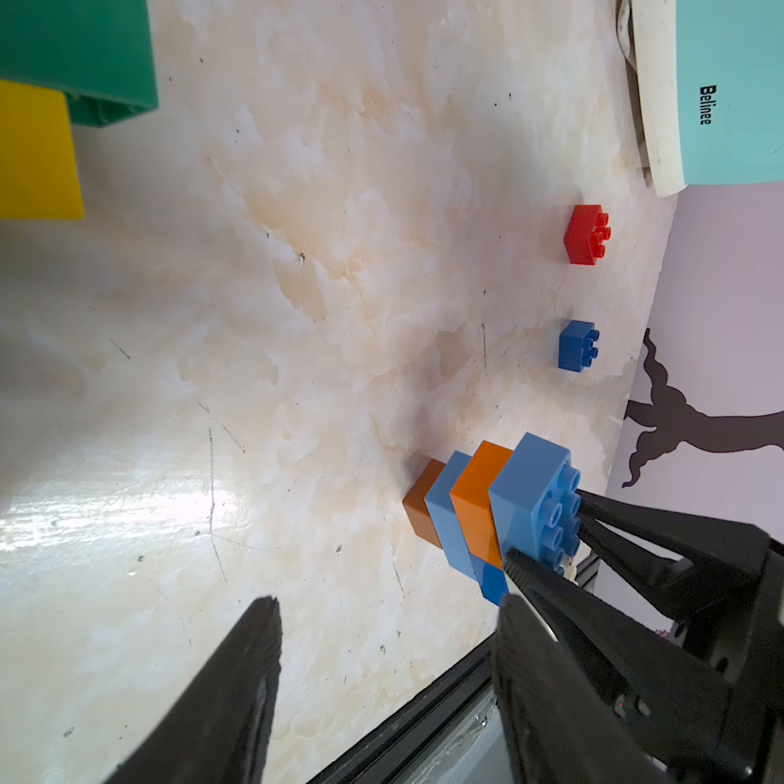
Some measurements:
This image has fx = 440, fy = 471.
**Question:** Looking down the gripper's axis, how far ahead of the tips is the blue brick near (532, 494)?
**Answer:** 6.5 cm

**Question:** Is the orange brick near (472, 502) within a radius of 4.2 cm around the gripper fingertips?
**Answer:** No

**Question:** Are the gripper and the blue brick near (532, 494) aligned to within 3 cm?
**Answer:** No

